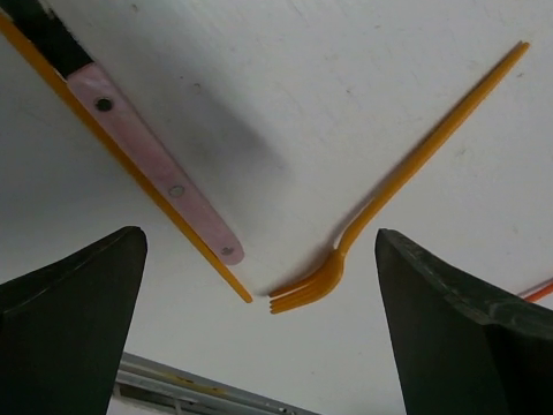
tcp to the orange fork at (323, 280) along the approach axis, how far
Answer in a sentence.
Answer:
For the fingertips to be even with the orange fork at (323, 280), the arm must advance 0.035 meters.
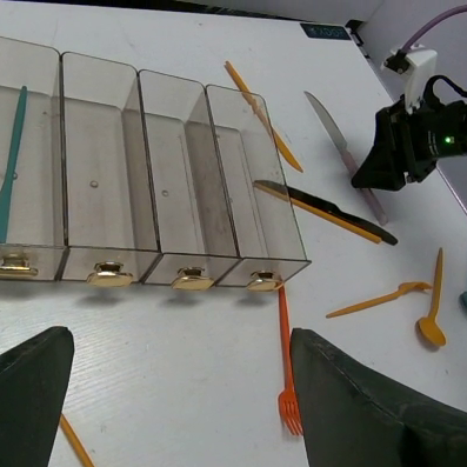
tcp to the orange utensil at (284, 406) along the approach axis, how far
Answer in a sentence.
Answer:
For the fingertips to be even with the orange utensil at (284, 406), the arm must advance 0.116 meters.
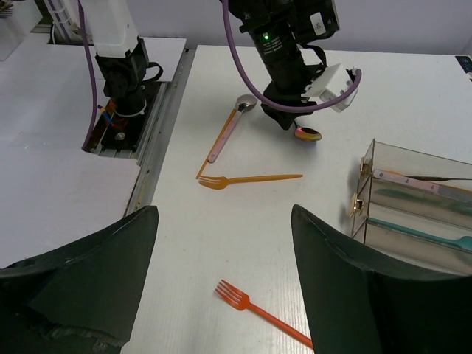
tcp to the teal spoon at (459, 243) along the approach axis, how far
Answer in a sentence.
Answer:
For the fingertips to be even with the teal spoon at (459, 243), the arm must advance 0.117 meters.
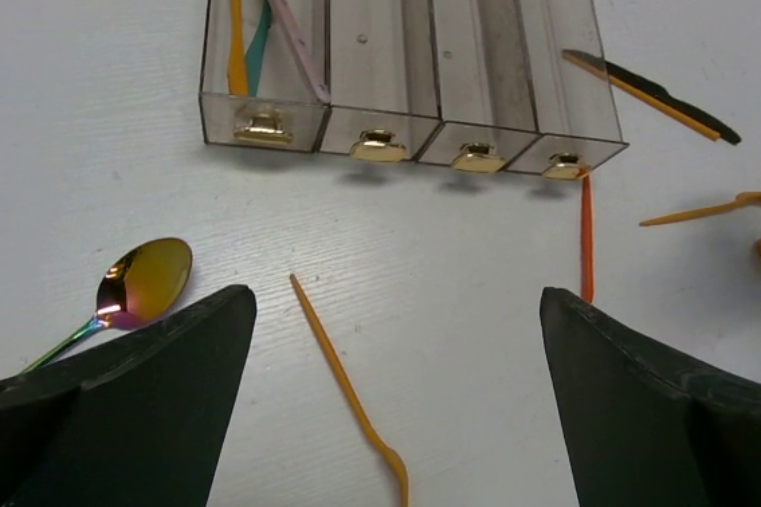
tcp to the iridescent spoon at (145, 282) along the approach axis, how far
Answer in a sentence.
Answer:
For the fingertips to be even with the iridescent spoon at (145, 282), the arm must advance 0.097 meters.
